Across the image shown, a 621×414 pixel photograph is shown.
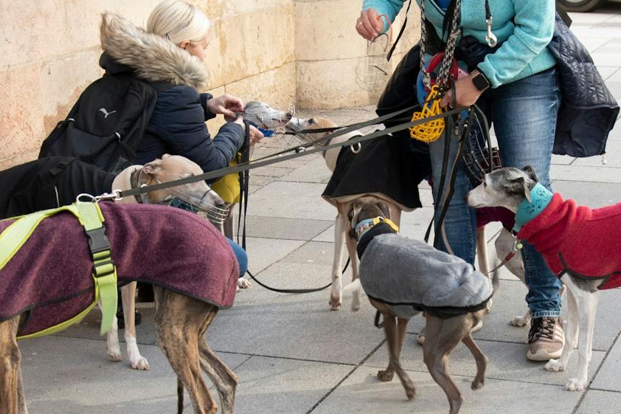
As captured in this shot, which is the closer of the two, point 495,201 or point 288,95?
point 495,201

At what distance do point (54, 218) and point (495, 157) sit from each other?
2027 mm

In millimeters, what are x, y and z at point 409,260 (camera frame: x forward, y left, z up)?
(4526, -365, -198)

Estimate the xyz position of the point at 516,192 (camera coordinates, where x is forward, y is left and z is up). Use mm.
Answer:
(4906, -825, 59)

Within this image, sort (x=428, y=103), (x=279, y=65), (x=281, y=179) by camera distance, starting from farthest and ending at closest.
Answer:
1. (x=279, y=65)
2. (x=281, y=179)
3. (x=428, y=103)

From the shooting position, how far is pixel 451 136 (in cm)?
522

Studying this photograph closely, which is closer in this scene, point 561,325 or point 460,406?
point 460,406

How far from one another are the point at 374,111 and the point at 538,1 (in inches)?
248

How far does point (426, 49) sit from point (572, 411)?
1.66 metres

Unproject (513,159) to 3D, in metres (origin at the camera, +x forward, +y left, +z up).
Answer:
(5.23, -0.87, 0.20)

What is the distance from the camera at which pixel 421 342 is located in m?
5.40

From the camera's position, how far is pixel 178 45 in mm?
6197

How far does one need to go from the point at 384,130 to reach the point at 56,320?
170 centimetres

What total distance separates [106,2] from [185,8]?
2.01 meters

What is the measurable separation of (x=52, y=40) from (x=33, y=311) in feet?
12.3

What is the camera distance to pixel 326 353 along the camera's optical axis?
5.50 meters

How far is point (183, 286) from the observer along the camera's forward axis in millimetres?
4174

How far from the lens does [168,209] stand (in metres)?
4.30

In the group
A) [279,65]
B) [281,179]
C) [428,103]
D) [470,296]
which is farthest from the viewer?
[279,65]

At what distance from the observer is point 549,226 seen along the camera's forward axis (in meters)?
4.84

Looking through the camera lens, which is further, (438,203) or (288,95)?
(288,95)

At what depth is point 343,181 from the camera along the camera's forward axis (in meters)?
5.60

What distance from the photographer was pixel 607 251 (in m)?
4.76
